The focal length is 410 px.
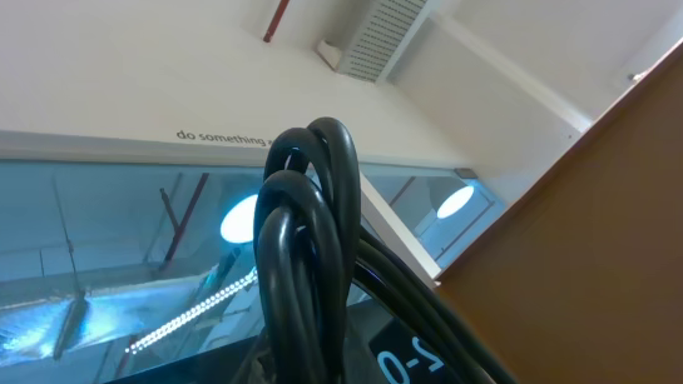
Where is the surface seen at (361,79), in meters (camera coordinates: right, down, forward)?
(0.109, -0.636, 2.308)

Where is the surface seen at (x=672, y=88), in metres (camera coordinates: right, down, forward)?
(0.566, -0.178, 0.722)

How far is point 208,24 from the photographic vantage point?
1.728m

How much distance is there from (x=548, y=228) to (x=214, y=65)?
119.5 cm

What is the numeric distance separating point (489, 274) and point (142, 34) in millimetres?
1309

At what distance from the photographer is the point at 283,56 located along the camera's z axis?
192.0cm

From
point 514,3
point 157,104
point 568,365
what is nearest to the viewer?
point 568,365

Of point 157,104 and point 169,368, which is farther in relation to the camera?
point 157,104

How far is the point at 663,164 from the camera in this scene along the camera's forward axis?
742 millimetres

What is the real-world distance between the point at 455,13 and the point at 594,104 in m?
0.994

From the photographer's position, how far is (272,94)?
1.536m

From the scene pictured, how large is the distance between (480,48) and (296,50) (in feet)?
3.445

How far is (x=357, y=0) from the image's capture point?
81.64 inches

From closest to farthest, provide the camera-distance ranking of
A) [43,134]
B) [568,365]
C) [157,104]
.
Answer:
[43,134] < [568,365] < [157,104]

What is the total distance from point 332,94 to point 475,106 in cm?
87.1

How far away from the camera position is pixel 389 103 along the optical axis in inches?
89.60

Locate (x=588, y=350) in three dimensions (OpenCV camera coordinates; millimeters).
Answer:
(502, 324, 848)

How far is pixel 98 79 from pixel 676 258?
1.325m

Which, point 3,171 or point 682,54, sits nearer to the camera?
point 682,54

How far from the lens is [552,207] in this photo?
872 mm

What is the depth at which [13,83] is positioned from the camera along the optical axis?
33.74 inches

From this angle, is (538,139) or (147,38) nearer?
(147,38)

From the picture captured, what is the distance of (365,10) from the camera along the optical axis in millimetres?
2022
